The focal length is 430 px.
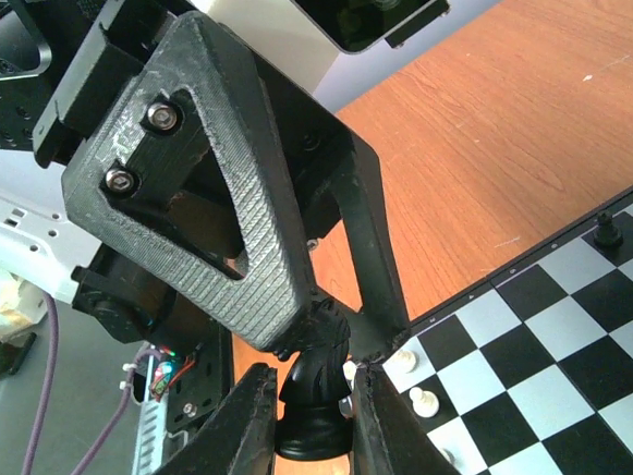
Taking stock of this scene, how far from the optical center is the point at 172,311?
413 mm

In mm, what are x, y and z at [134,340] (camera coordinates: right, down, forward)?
(-169, 96, 394)

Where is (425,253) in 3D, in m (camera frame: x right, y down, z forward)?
(0.093, 0.014, 0.366)

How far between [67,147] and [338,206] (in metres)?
0.09

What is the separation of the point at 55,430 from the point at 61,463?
0.193 feet

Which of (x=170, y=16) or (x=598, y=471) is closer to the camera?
(x=170, y=16)

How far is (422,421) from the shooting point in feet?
0.88

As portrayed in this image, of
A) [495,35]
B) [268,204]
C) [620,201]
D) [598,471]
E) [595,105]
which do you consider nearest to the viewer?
[268,204]

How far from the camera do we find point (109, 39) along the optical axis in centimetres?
11.1

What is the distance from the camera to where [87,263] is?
1.160ft

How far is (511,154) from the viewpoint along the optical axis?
38.0 cm

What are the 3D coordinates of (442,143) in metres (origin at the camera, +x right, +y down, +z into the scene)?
(0.131, -0.097, 0.441)

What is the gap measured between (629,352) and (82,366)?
60.4 centimetres

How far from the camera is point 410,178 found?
17.15 inches

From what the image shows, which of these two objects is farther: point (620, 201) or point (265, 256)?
point (620, 201)

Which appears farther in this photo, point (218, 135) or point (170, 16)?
point (170, 16)

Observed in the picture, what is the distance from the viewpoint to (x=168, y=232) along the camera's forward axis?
10.8 centimetres

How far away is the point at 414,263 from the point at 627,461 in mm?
195

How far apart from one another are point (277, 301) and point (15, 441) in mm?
659

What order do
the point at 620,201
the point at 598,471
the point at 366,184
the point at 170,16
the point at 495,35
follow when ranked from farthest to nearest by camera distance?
the point at 495,35, the point at 620,201, the point at 598,471, the point at 366,184, the point at 170,16

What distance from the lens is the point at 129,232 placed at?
0.352 ft

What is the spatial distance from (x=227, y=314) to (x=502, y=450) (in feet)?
0.70

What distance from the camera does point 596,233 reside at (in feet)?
0.89
